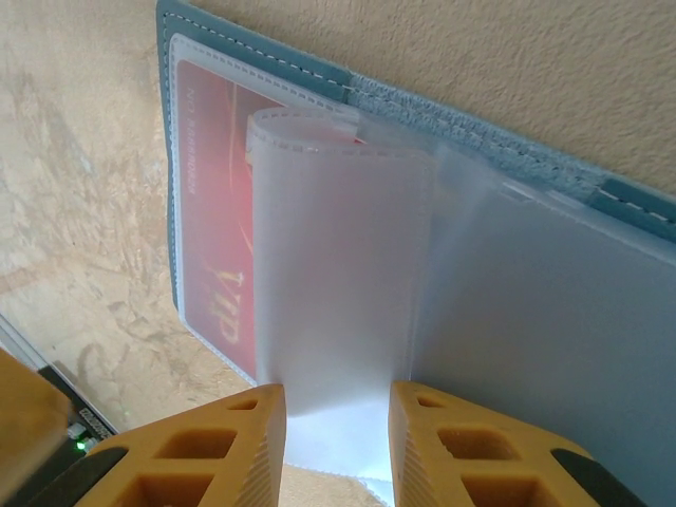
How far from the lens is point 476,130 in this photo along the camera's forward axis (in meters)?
0.067

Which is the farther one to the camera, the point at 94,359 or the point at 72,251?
the point at 94,359

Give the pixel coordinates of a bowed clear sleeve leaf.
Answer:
[338,275]

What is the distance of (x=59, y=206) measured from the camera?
0.202 meters

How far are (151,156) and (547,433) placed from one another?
129mm

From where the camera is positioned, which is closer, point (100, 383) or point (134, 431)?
point (134, 431)

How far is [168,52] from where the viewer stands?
0.097 m

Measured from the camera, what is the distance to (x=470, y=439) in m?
0.073

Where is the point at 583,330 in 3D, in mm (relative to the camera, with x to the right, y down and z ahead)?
(39, 12, 65)

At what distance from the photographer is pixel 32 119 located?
0.182 metres

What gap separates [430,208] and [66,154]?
16.9cm

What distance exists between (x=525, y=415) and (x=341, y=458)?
4.9 cm

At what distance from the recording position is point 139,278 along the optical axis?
174mm

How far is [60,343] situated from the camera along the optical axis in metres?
0.310

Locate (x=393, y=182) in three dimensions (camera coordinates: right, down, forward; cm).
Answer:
(0.9, -1.1, 6.5)

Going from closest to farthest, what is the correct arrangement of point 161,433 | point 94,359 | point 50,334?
point 161,433
point 94,359
point 50,334

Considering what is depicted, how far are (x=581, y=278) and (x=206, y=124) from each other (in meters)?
0.082

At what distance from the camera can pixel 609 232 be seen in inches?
2.28
